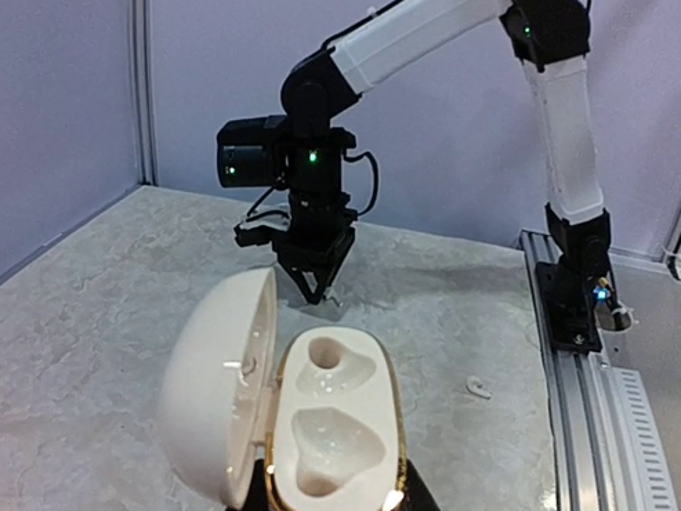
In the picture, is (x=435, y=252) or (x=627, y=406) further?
(x=435, y=252)

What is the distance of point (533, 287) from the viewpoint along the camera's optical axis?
63.6 centimetres

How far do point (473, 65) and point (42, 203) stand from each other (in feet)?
2.34

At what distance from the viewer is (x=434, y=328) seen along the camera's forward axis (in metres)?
0.55

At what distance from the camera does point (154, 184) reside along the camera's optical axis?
36.65 inches

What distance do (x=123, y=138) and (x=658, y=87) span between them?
95.1cm

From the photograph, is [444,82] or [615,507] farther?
[444,82]

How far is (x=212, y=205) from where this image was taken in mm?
789

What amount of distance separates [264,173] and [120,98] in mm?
502

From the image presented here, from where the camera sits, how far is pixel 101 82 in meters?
0.71

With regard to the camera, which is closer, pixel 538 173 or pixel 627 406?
pixel 627 406

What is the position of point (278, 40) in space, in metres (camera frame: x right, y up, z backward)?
(-0.103, 0.359, -0.728)

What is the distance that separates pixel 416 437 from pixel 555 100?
14.09 inches

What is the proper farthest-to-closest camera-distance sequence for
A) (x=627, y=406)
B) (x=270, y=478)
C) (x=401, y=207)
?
(x=401, y=207), (x=627, y=406), (x=270, y=478)

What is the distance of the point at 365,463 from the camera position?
71 mm

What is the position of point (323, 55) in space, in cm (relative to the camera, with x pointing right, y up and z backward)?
(-1.5, 18.5, -41.0)

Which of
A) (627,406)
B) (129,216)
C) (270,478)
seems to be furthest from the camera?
(129,216)

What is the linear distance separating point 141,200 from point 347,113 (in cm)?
39.5

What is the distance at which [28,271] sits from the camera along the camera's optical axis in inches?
22.38

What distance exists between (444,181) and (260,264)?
34.6 cm

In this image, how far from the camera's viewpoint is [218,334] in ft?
0.24

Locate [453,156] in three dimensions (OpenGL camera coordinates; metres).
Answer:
(0.188, 0.163, -0.753)

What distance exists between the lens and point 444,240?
0.74 m
